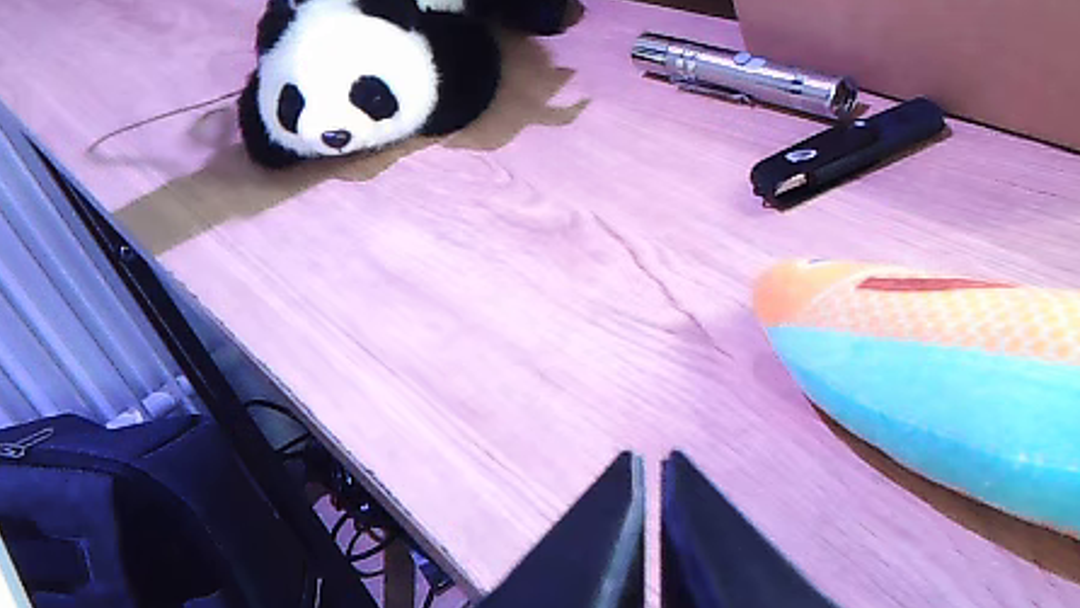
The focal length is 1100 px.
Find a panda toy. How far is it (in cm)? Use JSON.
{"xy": [378, 49], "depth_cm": 46.6}
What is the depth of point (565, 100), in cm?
48.7
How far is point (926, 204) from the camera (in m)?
0.36
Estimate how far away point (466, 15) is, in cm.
52.4
